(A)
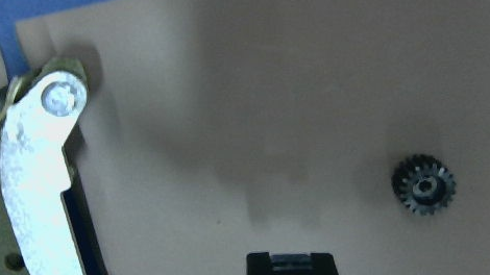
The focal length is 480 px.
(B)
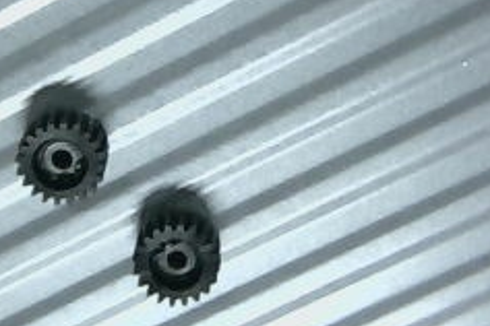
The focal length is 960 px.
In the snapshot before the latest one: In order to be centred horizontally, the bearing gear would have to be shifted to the left.
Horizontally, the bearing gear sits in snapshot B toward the left.
